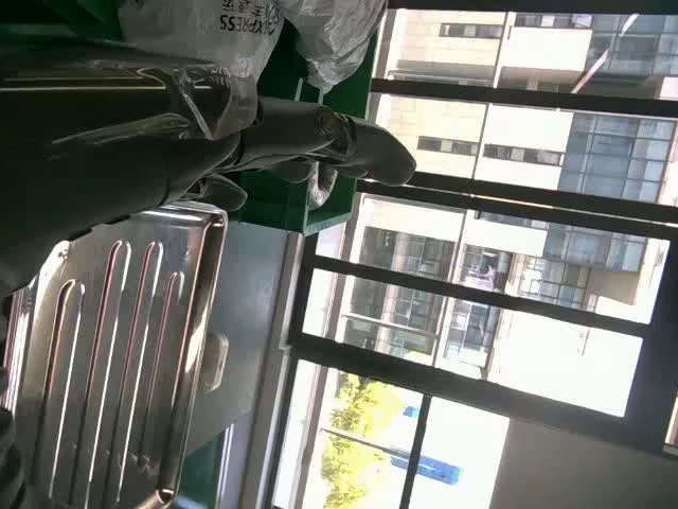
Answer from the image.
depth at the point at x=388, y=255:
2.3m
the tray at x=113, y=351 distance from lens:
0.3m
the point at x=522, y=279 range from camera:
2.1m
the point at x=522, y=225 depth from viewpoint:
2.1m
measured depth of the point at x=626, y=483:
1.9m
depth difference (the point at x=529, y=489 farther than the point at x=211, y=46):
1.8m
